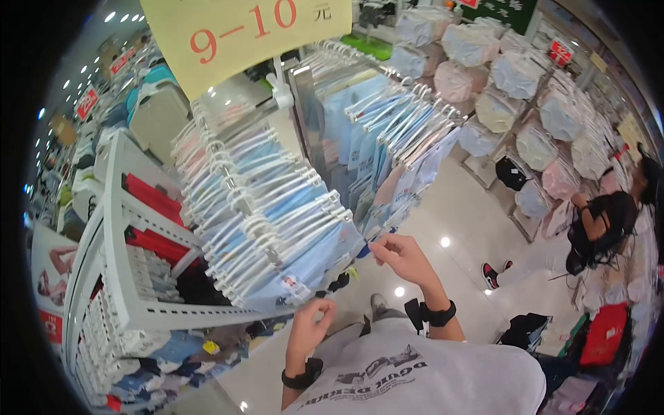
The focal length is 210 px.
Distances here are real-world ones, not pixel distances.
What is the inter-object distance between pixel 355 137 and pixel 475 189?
1623 mm

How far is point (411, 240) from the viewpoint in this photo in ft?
1.177

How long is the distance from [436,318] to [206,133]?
22.54 inches

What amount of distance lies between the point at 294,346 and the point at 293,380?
0.078 metres

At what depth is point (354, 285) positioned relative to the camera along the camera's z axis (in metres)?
1.523

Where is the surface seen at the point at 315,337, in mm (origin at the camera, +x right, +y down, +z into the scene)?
(-64, 229, 349)

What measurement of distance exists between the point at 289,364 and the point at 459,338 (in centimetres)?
34.6

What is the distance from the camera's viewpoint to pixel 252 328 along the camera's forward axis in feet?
2.717

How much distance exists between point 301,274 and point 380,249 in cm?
15.6

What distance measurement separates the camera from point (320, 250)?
1.220 ft

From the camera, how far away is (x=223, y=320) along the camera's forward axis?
12.90 inches

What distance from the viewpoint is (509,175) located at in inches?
51.34

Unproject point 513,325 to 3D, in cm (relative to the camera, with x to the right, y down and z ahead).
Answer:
(121.6, 81.5, 106.4)

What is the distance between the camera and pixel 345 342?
468 millimetres

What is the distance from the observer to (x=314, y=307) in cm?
38.6

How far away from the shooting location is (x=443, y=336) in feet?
1.123

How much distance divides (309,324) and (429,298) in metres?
0.228

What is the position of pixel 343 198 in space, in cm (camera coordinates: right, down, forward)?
(-2.1, -7.0, 85.9)
